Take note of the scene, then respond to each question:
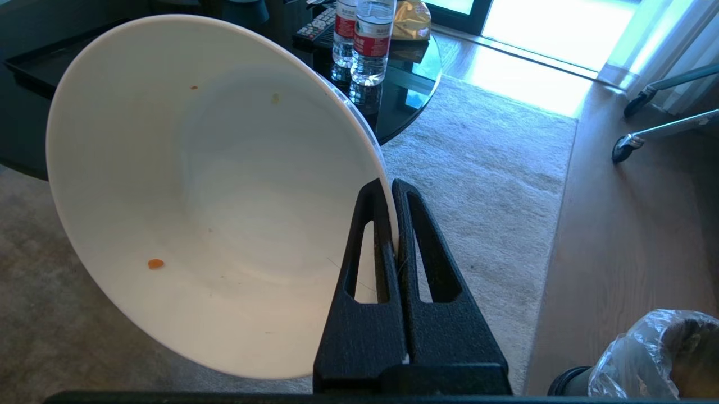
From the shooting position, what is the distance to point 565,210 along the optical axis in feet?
3.772

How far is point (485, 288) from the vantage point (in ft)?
3.074

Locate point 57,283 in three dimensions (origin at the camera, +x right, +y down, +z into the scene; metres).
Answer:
(-0.710, 0.185, 0.842)

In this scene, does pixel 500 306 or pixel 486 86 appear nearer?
pixel 500 306

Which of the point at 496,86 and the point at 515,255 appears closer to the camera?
the point at 515,255

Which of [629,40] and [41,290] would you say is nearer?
[41,290]

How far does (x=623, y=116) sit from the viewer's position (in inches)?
61.72

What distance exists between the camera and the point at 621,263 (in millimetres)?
1034

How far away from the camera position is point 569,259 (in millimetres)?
1024

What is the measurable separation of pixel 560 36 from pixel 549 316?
174.6 cm

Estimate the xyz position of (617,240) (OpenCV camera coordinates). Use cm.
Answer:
(78.3, 11.0, 109.0)

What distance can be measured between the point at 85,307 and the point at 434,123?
1.206 metres

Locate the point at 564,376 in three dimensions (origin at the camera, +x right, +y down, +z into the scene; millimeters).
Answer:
(456, 386, 801)

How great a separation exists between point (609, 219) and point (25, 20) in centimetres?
158.2

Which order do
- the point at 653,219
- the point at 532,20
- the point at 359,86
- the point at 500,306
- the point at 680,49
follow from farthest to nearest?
the point at 532,20
the point at 680,49
the point at 653,219
the point at 500,306
the point at 359,86

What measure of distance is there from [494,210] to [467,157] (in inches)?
9.50

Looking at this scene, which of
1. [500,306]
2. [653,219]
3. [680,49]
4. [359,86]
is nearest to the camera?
[359,86]

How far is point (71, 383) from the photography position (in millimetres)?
708

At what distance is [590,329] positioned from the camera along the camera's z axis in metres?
0.881

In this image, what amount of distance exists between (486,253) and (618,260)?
0.395m

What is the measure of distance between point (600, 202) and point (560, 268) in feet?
1.187

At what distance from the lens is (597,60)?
1839mm

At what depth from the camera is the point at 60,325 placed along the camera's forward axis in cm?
77.9
